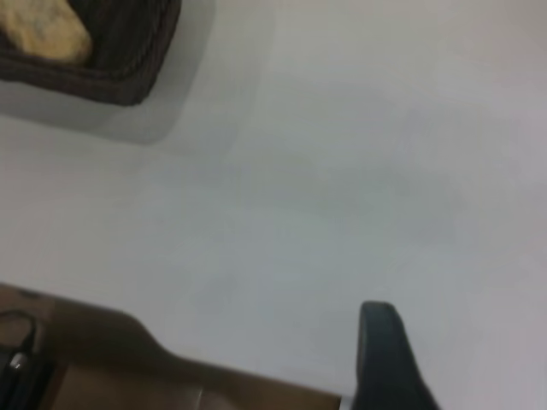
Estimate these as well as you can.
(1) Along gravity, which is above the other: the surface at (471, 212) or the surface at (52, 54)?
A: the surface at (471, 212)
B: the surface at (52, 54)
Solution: B
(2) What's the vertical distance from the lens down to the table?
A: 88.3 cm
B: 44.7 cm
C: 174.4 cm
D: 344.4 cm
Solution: B
